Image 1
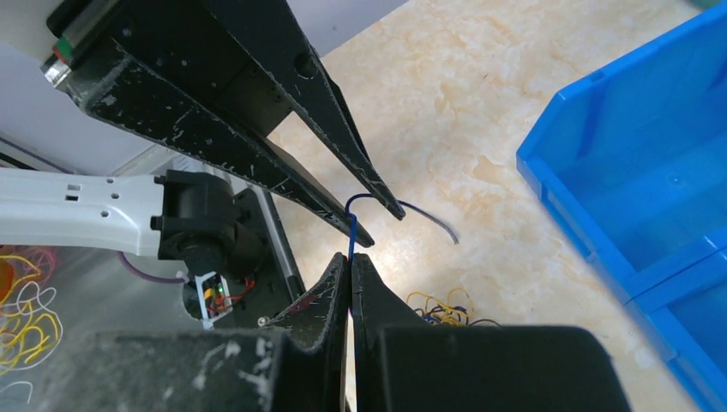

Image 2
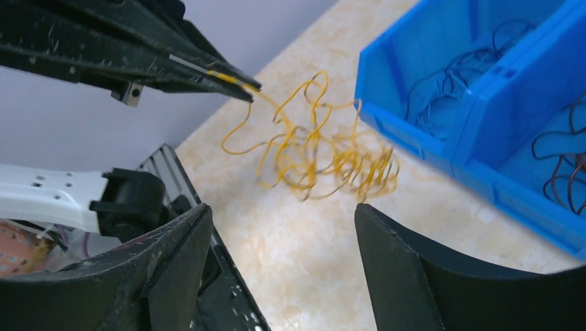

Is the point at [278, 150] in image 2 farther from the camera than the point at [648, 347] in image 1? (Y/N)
Y
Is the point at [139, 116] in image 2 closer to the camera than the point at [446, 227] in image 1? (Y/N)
N
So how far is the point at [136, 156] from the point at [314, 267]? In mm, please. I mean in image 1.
about 432 mm
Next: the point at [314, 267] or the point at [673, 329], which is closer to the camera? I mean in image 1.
the point at [673, 329]
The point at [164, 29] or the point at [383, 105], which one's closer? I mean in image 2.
the point at [164, 29]
